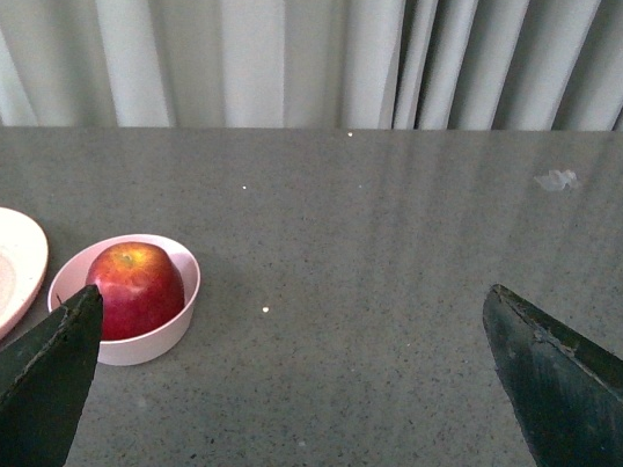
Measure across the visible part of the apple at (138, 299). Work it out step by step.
Physical size ~ 7.4 cm
Edge pixels: (122, 242), (148, 331)
Apparent size = sqrt((148 - 122)**2 + (331 - 242)**2) = 93 px
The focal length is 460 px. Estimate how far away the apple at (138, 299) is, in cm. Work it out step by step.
Distance from the camera = focal length * physical size / apparent size = 460 * 7.4 / 93 = 36.6 cm
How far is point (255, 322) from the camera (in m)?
0.394
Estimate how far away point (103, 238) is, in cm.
49.3
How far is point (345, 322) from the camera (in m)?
0.393
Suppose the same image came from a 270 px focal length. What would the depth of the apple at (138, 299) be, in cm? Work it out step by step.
Distance from the camera = focal length * physical size / apparent size = 270 * 7.4 / 93 = 21.5 cm
